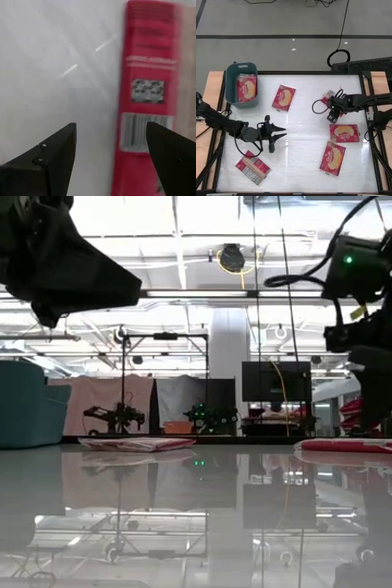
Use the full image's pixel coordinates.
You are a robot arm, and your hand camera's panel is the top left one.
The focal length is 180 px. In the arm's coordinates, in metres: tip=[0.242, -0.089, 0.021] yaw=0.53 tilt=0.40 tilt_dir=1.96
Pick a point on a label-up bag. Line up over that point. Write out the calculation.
Label-up bag: pixel (175, 81)
Spot straight below the gripper: (105, 124)
Error right in the picture ≈ 0.050 m
Error up in the picture ≈ 0.031 m
Picture right, in the arm's axes = (cos(yaw), sin(yaw)) = (cos(0.53), sin(0.53)) = (0.863, 0.506)
Picture up, in the arm's axes = (-sin(yaw), cos(yaw)) = (-0.506, 0.863)
Move = error right × picture right + error up × picture up = 0.050 × (0.863, 0.506) + 0.031 × (-0.506, 0.863) = (0.027, 0.052) m
Goal = tip + move = (0.242, -0.089) + (0.027, 0.052) = (0.269, -0.037) m
Distance to move = √(0.027² + 0.052²) = 0.059 m
Already lined up (within 0.02 m)? 0.059 ≥ 0.02, so no
